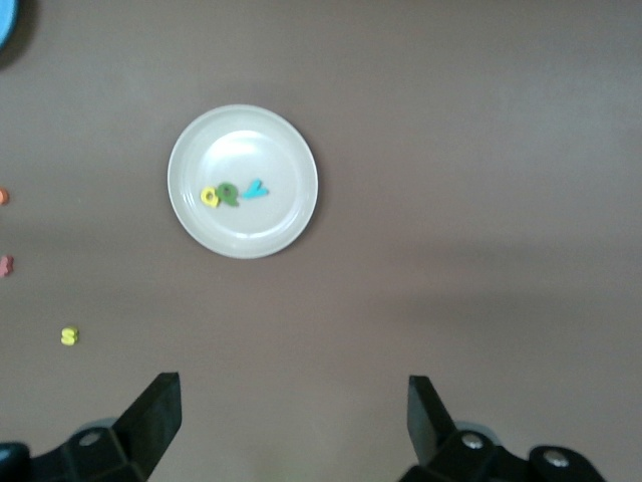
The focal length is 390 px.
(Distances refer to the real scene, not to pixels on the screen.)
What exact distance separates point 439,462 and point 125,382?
24.91 inches

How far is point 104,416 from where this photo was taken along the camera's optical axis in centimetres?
61.9

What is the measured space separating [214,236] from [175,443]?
1.176ft

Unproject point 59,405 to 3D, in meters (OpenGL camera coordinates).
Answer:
(-0.423, -0.260, -0.615)

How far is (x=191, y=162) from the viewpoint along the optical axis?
0.52 meters

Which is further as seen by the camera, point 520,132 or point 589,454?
point 589,454

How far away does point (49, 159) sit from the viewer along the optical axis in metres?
0.53

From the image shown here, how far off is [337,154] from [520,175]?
251mm

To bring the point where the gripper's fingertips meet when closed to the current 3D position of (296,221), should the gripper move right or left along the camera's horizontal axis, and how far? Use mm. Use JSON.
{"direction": "left", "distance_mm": 26}

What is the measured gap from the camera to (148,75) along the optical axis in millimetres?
508

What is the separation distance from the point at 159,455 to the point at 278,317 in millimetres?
445

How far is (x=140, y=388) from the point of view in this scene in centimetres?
60.6

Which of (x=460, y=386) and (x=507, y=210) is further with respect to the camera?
(x=460, y=386)

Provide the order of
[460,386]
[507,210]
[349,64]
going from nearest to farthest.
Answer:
[349,64] → [507,210] → [460,386]

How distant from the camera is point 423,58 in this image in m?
0.50

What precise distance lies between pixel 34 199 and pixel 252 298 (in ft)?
1.11

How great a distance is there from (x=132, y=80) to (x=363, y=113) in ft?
1.01

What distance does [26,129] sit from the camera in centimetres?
52.4

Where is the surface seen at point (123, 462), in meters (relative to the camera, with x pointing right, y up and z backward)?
(-0.051, -0.057, -0.099)

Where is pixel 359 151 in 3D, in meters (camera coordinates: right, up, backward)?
(0.048, 0.123, -0.524)

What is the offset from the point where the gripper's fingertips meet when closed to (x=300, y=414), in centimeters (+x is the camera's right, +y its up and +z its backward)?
(-2.6, -21.1, -44.6)

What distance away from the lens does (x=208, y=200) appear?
0.53m

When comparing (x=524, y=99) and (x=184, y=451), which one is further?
(x=184, y=451)

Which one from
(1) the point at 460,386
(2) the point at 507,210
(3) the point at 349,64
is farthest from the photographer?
(1) the point at 460,386

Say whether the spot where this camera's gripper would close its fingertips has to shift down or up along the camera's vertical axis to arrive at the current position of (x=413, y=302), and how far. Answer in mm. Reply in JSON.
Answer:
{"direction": "down", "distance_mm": 28}

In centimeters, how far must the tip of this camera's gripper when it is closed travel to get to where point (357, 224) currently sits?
39.4

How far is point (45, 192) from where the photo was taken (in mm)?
542
